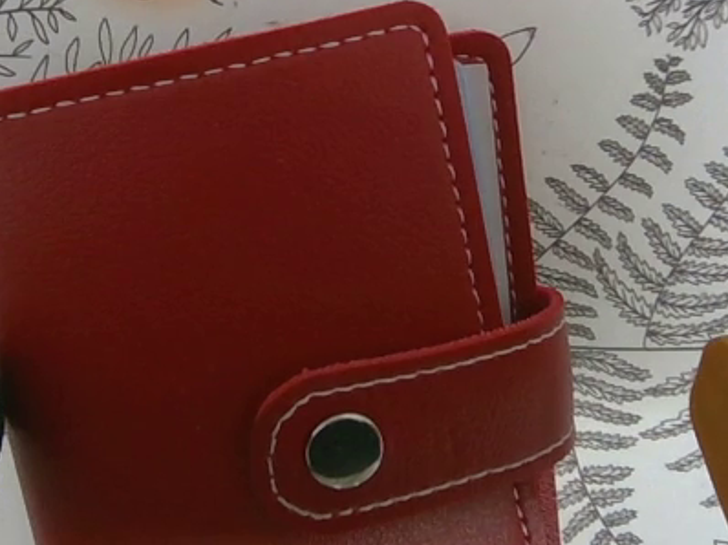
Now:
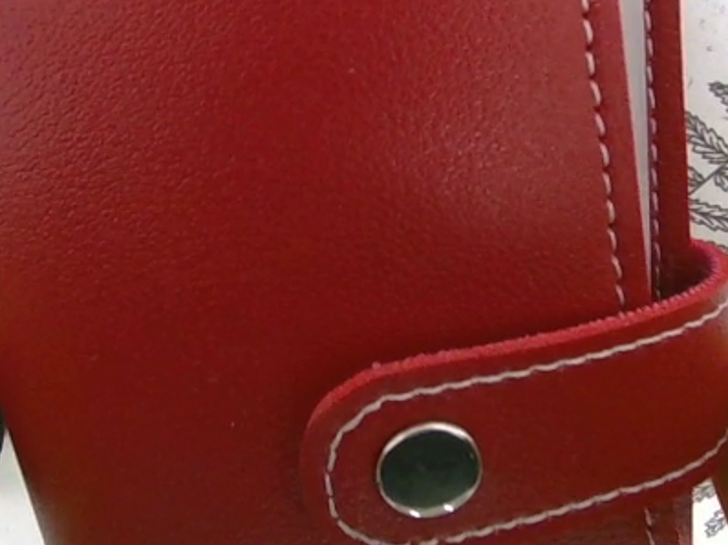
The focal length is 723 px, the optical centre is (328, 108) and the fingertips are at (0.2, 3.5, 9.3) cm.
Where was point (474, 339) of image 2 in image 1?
[375, 352]
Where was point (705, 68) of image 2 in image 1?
[541, 167]
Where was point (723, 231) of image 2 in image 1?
[561, 289]
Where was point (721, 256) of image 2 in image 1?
[556, 295]
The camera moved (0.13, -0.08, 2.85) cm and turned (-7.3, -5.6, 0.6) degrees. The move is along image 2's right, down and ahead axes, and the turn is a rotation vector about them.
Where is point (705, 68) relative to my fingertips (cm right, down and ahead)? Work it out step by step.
Match in image 1: (541, 167)
Lens distortion: small
Without the rotation = (541, 167) rotated by (7.3, 5.6, -0.6) degrees = (620, 72)
Shift in x = 620 − 705 = -85 px
Pixels from centre = 620 − 328 = 292 px
Depth = (focal length × move right − pixels from centre × move ahead) / shift = (723 × 0.13 − 292 × 2.85) / (-85) = (93.99 − 832.2) / (-85) = -738.21 / (-85) = 8.7 cm
Right of the camera = (x − centre x) × depth / focal length = (705 − 328) × 8.7 / 723 = 4.5 cm
Down from the camera = (y − centre y) × depth / focal length = (68 − 108) × 8.7 / 723 = -0.5 cm
Offset = (right, down, depth) − fingertips = (4.5, -0.5, 8.7) − (0.2, 3.5, 9.3) = (4.3, -4.0, -0.6) cm
If I closed now, would that point be between the fingertips? no
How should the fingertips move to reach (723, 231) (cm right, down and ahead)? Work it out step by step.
Match in image 1: (561, 289)
Lens distortion: small
Without the rotation = (561, 289) rotated by (7.3, 5.6, -0.6) degrees = (637, 196)
Shift in x = 637 − 723 = -86 px
Pixels from centre = 637 − 328 = 309 px
Depth = (focal length × move right − pixels from centre × move ahead) / shift = (723 × 0.13 − 309 × 2.85) / (-86) = (93.99 − 880.65) / (-86) = -786.66 / (-86) = 9.1 cm
Right of the camera = (x − centre x) × depth / focal length = (723 − 328) × 9.1 / 723 = 5.0 cm
Down from the camera = (y − centre y) × depth / focal length = (231 − 108) × 9.1 / 723 = 1.5 cm
Offset = (right, down, depth) − fingertips = (5.0, 1.5, 9.1) − (0.2, 3.5, 9.3) = (4.8, -2.0, -0.2) cm
If I closed now, would that point be between the fingertips? maybe
